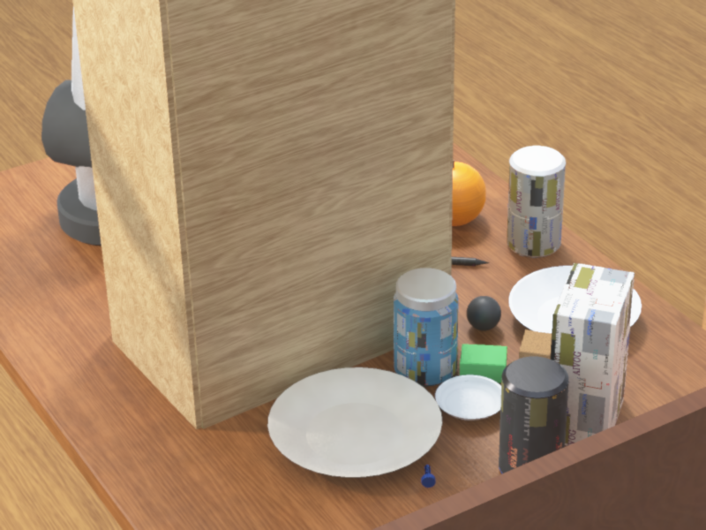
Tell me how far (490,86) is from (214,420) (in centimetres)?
245.6

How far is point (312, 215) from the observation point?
180.5cm

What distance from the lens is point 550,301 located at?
2.034m

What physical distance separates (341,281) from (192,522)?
0.311 m

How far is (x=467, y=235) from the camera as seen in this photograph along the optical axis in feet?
7.097

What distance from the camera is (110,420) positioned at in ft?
6.145

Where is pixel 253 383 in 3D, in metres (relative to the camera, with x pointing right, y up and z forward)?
(-0.106, -0.127, 1.869)

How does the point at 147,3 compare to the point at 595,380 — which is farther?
the point at 595,380

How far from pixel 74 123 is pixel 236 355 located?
428mm

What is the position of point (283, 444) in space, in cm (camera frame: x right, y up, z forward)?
(-7.1, -18.5, 180.5)

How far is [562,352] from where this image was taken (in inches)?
69.27

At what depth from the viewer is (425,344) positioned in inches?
73.75

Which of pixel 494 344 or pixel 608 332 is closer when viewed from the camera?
pixel 608 332

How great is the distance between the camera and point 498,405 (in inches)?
73.53

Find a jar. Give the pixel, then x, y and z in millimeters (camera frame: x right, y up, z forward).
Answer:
(425,326), at (77, -65, 1860)

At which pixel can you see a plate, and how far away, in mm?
(355,422), 1855 mm

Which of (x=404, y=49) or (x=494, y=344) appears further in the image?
(x=494, y=344)

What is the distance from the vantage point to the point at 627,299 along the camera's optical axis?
5.808 feet

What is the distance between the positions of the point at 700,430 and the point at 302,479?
19.49 inches
